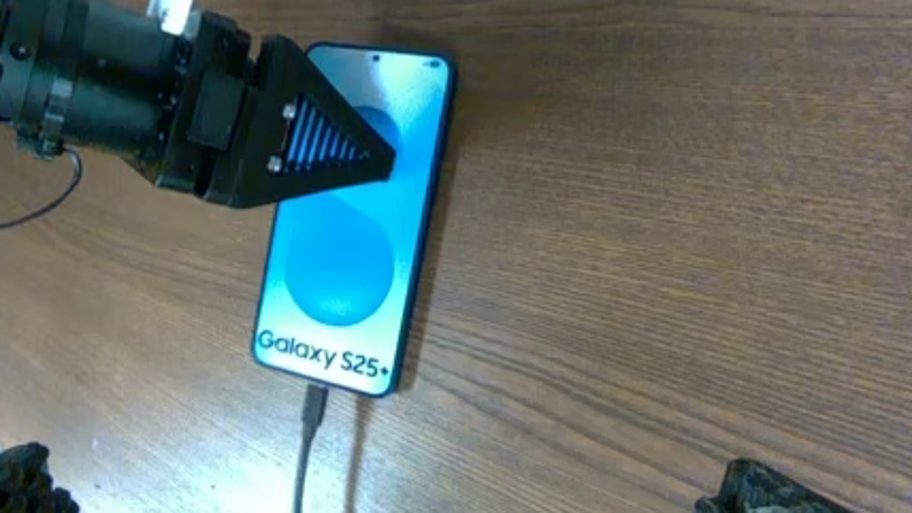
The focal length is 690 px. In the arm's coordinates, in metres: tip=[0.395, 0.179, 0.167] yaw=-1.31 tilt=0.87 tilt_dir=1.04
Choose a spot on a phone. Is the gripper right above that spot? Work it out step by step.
Phone: at (346, 250)
Where the gripper would land: (731, 403)
Error right in the image: about -0.162 m
Error up in the image: about 0.062 m
Image right, in the arm's axes = (cos(yaw), sin(yaw)) = (cos(-1.31), sin(-1.31)) = (0.258, -0.966)
Image up, in the arm's axes = (-sin(yaw), cos(yaw)) = (0.966, 0.258)
Move = error right * image right + error up * image up = -0.162 * (0.258, -0.966) + 0.062 * (0.966, 0.258) = (0.018, 0.172) m
Goal = tip + move = (0.395, 0.179) + (0.018, 0.172) = (0.413, 0.351) m
Distance to move = sqrt(0.018^2 + 0.172^2) = 0.173 m
Lined up (within 0.02 m)? 0.173 >= 0.02, so no
